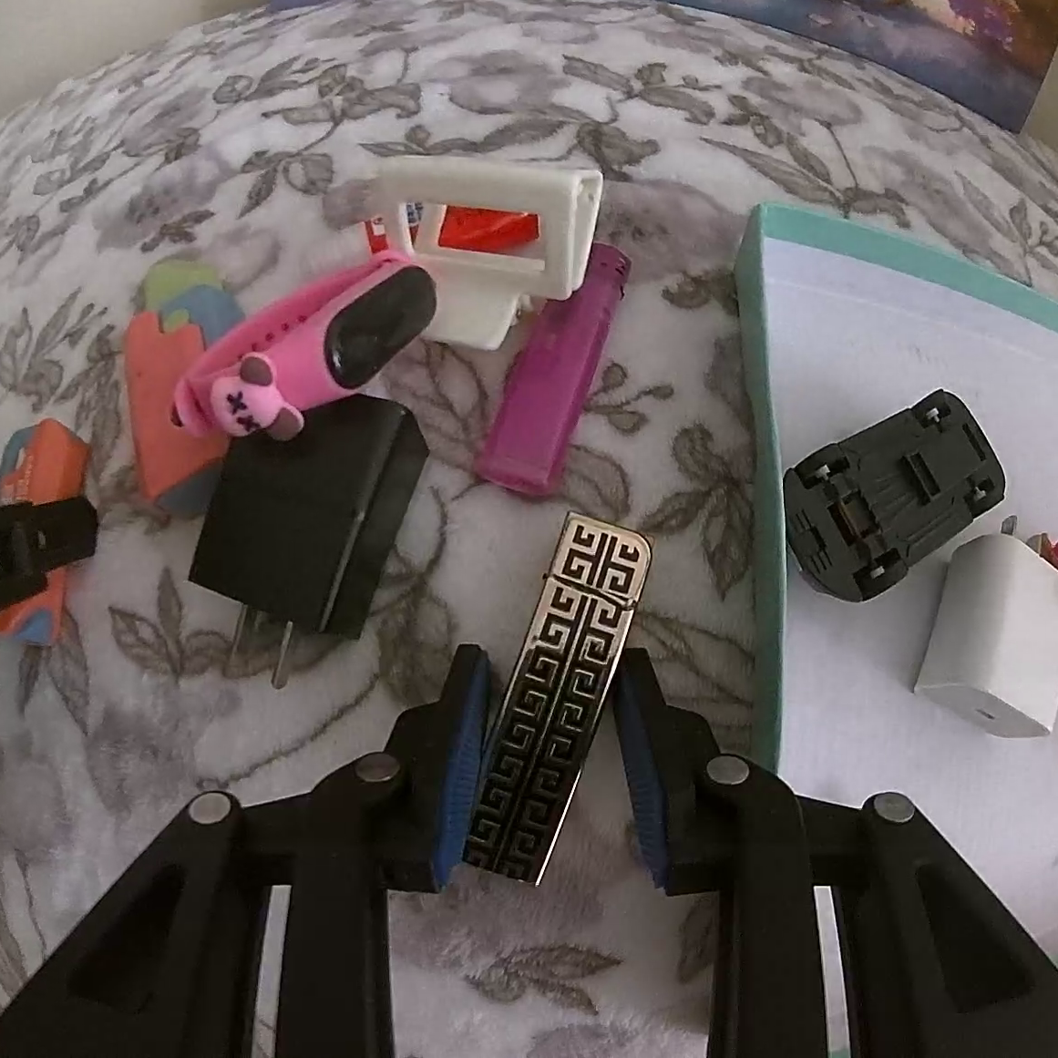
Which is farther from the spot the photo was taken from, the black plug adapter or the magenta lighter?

magenta lighter

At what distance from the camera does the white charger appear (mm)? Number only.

98

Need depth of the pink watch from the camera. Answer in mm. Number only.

98

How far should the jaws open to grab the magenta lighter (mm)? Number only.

21

